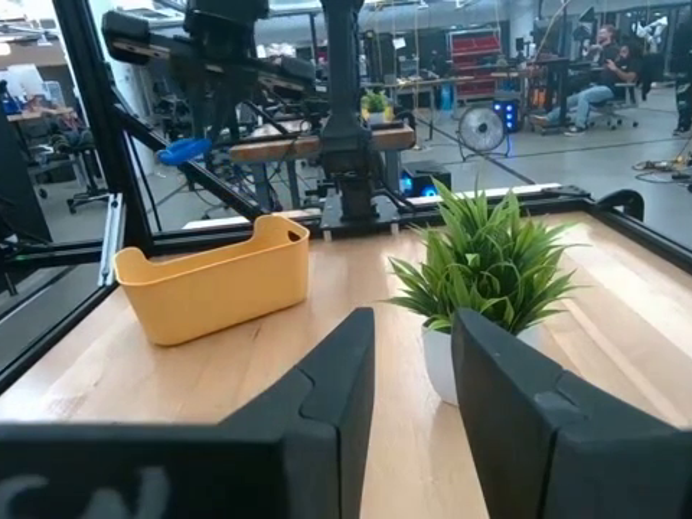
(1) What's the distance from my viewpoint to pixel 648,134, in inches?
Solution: 139.3
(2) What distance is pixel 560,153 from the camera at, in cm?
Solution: 346.1
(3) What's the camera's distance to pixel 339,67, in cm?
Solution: 66.4
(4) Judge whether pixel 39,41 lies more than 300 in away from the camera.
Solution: nope
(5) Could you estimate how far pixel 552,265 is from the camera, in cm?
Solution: 29.8
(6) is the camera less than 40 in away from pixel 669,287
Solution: yep
